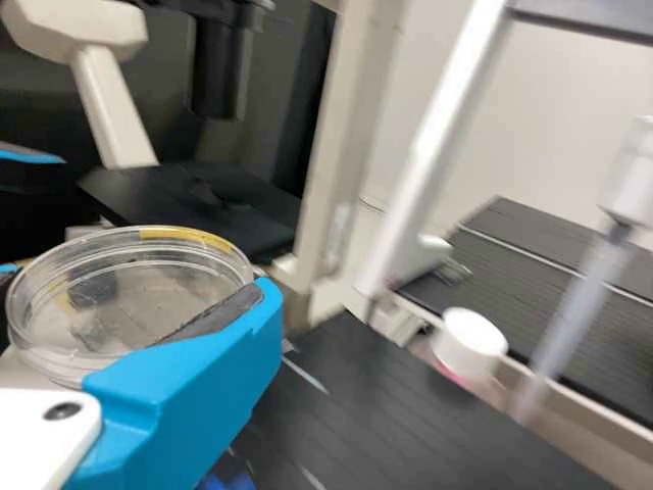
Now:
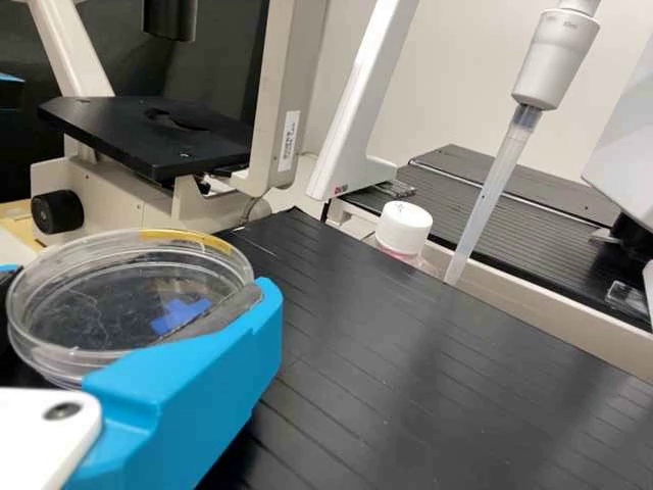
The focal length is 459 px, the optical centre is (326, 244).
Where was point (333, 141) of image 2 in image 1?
[386, 236]
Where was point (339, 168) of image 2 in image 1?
[391, 261]
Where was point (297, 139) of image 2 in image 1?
[346, 230]
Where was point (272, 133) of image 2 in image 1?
[321, 231]
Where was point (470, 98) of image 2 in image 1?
[523, 146]
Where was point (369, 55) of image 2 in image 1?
[431, 147]
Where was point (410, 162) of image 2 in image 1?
[459, 227]
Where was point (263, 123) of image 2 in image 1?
[312, 221]
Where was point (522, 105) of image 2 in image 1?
[618, 223]
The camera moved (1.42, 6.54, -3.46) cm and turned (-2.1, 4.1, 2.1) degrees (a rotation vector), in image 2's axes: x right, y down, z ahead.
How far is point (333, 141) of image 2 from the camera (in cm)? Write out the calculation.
In image 1: (386, 236)
Lens distortion: small
Without the rotation = (386, 236) rotated by (2.1, -4.1, -2.1) degrees = (352, 218)
Parallax in y = 218 - 141 = 77 px
Pixels from centre = 218 - 244 = -26 px
Depth = (focal length * move down - pixels from centre * move ahead) / parallax = (459 * 6.54 - (-26) * (-3.46)) / 77 = (3001.86 - 89.96) / 77 = 2911.9 / 77 = 37.8 cm
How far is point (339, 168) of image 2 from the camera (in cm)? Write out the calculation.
In image 1: (391, 261)
Lens distortion: small
Without the rotation = (391, 261) rotated by (2.1, -4.1, -2.1) degrees = (358, 242)
Parallax in y = 242 - 168 = 74 px
Pixels from centre = 242 - 244 = -2 px
Depth = (focal length * move down - pixels from centre * move ahead) / parallax = (459 * 6.54 - (-2) * (-3.46)) / 74 = (3001.86 - 6.92) / 74 = 2994.94 / 74 = 40.5 cm
